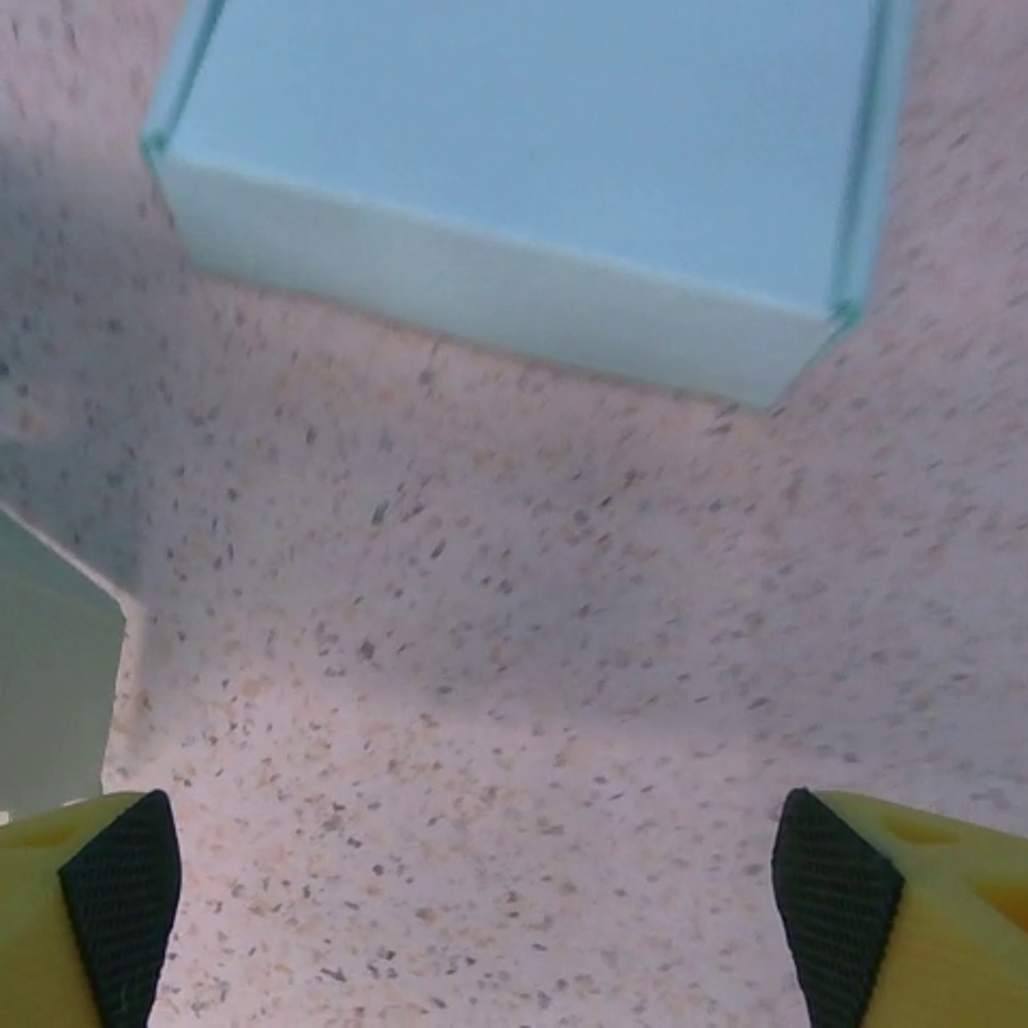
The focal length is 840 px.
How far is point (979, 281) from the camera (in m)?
0.221
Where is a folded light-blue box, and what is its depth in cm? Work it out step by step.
Position in the image: (525, 153)
Edge pixels: (168, 203), (883, 203)
Apparent size = 883 - 168 = 715 px
Real size: about 15.4 cm
Depth = focal length * real size / apparent size = 840 * 15.4 / 715 = 18.1 cm
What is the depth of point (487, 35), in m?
0.180
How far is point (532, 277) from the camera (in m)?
0.179
